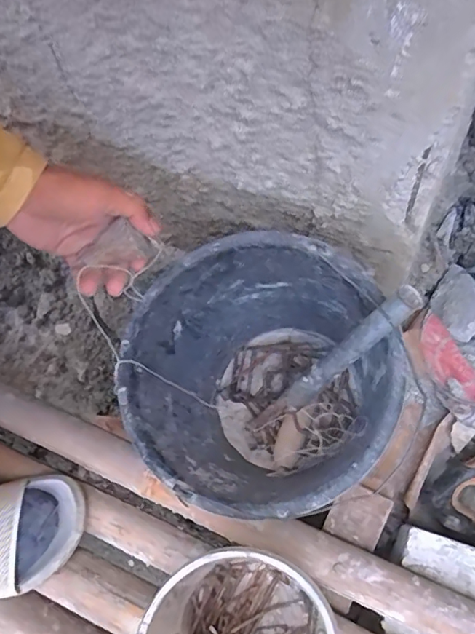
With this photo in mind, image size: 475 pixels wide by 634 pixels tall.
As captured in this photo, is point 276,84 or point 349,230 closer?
point 276,84

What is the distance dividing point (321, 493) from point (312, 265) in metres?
0.229

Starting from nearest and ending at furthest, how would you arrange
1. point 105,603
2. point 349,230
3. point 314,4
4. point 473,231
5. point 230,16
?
point 314,4 < point 230,16 < point 105,603 < point 349,230 < point 473,231

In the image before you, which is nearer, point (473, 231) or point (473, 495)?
point (473, 495)

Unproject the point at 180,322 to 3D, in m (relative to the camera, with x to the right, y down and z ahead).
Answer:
(-0.063, 0.010, 0.591)

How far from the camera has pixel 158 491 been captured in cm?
51.4

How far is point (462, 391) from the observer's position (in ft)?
1.985

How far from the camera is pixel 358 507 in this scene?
1.656ft

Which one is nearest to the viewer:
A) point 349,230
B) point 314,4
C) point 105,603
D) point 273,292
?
point 314,4

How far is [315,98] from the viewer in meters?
0.444

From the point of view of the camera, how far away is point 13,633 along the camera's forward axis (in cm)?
47.5

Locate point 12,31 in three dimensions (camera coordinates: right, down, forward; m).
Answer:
(-0.217, -0.274, 0.557)

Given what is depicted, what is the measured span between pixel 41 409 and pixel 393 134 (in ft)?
1.461

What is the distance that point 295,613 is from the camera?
44.8 cm

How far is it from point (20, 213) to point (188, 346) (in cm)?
25.2

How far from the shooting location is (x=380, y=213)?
0.507 metres

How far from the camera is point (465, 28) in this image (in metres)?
0.338

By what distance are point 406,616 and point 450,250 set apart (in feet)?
1.622

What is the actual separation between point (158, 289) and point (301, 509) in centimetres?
26.4

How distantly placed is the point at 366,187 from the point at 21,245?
1.895ft

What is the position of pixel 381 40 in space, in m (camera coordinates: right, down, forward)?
(0.101, -0.189, 0.374)

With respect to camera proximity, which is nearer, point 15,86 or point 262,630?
point 262,630

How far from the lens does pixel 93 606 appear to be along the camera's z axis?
47.8 centimetres
